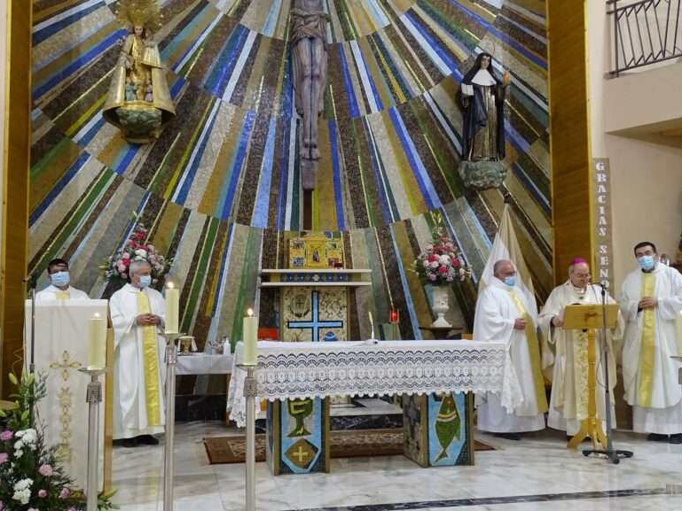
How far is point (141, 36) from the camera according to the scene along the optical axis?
8.09 m

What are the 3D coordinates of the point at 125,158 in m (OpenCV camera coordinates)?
(-2.50, -1.13, 8.31)

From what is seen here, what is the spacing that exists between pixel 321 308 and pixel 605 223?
3.41 meters

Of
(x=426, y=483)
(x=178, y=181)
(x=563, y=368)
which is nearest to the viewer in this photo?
(x=426, y=483)

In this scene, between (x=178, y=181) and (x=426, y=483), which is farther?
(x=178, y=181)

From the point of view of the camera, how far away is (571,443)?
6.71 metres

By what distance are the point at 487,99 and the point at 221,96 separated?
324cm

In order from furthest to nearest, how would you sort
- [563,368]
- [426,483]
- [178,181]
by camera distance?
[178,181] → [563,368] → [426,483]

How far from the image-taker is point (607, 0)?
8.63 meters

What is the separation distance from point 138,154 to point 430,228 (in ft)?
11.9

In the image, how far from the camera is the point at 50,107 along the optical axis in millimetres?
8056

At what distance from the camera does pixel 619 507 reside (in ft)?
15.6

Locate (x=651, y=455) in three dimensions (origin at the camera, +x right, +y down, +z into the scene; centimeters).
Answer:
(278, 180, 651)

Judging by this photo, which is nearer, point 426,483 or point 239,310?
point 426,483

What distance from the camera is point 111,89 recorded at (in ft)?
25.7

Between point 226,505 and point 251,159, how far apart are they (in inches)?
195

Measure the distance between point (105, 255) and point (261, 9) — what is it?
3.69 metres

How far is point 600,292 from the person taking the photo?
7.65m

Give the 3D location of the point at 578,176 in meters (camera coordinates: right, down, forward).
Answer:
(2.79, -0.93, 8.51)

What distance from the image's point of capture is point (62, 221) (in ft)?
26.2

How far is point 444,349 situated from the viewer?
5.86 meters

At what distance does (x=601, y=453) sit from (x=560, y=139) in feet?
13.4
